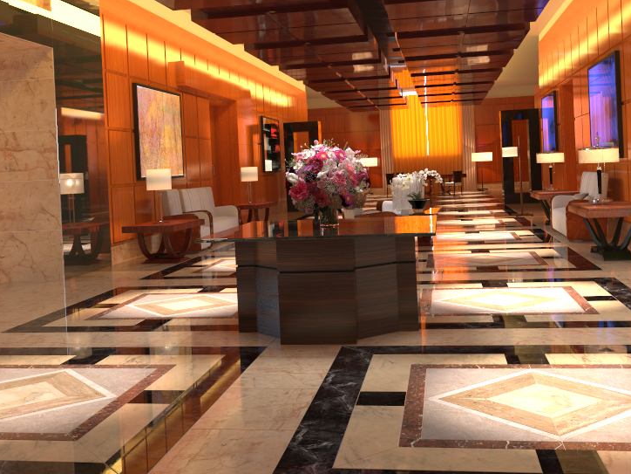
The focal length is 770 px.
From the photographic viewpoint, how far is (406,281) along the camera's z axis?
5.53 metres

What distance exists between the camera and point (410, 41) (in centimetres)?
1305

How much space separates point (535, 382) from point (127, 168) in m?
8.17

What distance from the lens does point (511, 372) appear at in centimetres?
439

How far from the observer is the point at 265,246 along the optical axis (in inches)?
219

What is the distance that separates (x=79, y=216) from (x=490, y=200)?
1574cm

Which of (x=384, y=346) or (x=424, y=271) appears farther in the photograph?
(x=424, y=271)

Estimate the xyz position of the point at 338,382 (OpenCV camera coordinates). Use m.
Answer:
(0.13, 0.80, 4.33)

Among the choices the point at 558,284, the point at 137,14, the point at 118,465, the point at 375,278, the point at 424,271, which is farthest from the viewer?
the point at 137,14

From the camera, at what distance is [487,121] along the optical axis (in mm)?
31712

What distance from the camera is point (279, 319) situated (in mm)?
5484

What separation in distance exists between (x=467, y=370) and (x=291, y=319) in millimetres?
1324

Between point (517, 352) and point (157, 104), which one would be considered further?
point (157, 104)

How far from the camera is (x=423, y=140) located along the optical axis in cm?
3219

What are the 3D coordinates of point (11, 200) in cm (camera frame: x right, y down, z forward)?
(-362, -44, 916)

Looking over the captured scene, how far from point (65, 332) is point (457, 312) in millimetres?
3071

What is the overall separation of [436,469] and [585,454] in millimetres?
613

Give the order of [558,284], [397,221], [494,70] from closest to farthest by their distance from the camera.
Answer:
[397,221] → [558,284] → [494,70]

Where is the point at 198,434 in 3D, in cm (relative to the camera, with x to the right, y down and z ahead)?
(-53, 89, 359)

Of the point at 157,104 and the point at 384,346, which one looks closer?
the point at 384,346

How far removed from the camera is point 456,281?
774 cm

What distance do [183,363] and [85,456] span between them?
1561 mm

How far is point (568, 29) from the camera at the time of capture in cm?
1426
